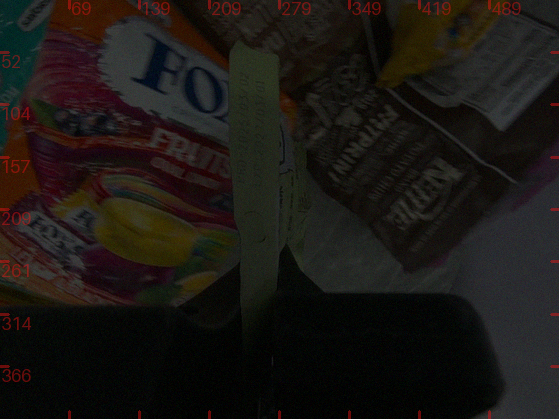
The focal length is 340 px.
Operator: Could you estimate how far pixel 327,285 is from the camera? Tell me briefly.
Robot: Around 13.6 inches.
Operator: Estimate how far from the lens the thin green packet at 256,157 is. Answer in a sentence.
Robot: It's about 3.2 inches away.
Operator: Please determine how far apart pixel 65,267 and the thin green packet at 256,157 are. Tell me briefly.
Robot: Best guess: 4.6 inches.
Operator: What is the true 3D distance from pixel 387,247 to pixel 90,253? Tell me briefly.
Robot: Estimated: 6.3 inches.
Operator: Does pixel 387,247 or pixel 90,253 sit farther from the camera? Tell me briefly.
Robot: Probably pixel 387,247.
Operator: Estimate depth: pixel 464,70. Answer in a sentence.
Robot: The camera is 8.5 inches from pixel 464,70.
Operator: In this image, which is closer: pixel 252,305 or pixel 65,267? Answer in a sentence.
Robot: Pixel 252,305 sits closer.
